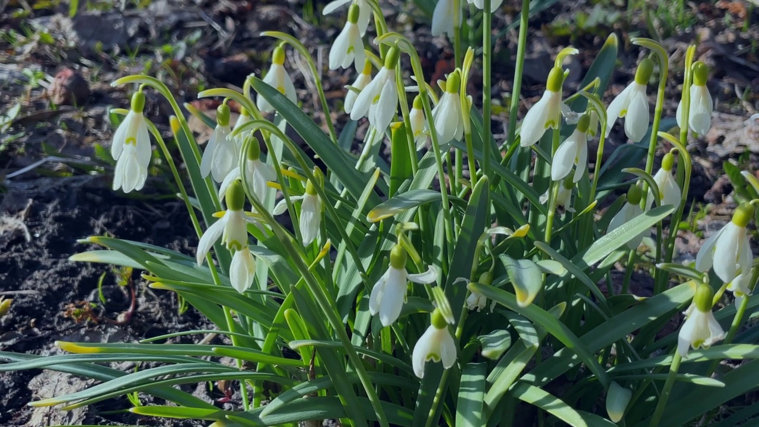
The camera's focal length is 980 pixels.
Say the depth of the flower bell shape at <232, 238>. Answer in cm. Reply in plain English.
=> Relative to the camera, the flower bell shape at <232, 238> sits at a depth of 29.4 centimetres.
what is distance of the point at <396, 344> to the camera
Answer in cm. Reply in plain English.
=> The point at <396, 344> sits 37.5 centimetres from the camera.
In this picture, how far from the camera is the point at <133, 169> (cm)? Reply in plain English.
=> From the viewpoint of this photo, the point at <133, 169> is 33.3 centimetres away.
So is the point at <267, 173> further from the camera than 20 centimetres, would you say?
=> Yep
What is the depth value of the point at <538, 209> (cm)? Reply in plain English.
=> The point at <538, 209> sits 37.7 centimetres from the camera.
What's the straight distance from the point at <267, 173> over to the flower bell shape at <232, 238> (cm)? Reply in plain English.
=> Between the point at <267, 173> and the flower bell shape at <232, 238>, the distance is 3.2 centimetres.
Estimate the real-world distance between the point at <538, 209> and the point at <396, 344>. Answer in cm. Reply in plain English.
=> The point at <396, 344> lies at a distance from the point at <538, 209> of about 7.5 centimetres.
